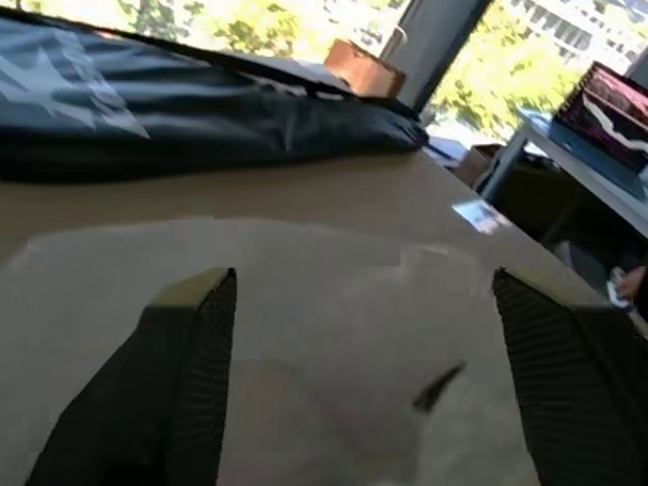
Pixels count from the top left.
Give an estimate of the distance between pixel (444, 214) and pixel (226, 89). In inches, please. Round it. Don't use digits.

eleven inches

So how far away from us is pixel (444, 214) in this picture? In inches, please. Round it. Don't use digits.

twenty-seven inches

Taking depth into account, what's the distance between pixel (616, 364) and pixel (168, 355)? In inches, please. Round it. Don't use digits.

two inches

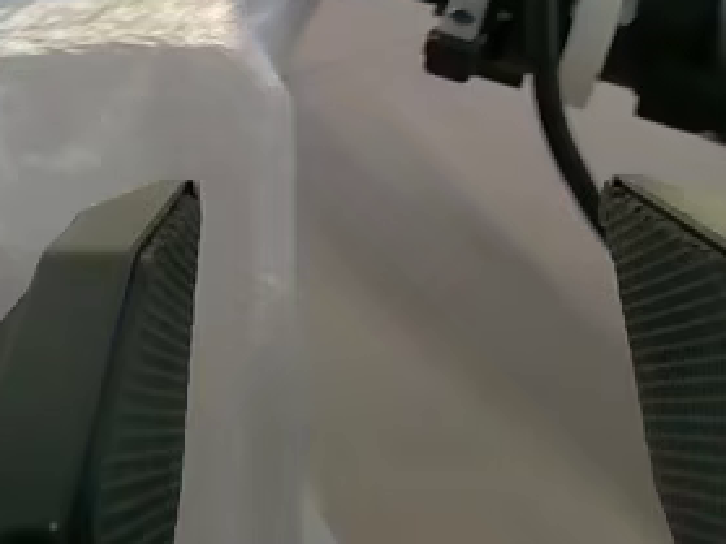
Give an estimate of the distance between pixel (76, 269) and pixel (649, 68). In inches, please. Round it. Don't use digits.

nine inches

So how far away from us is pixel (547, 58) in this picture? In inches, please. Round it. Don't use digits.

nine inches

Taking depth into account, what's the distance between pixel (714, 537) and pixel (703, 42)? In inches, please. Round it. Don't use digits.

eight inches

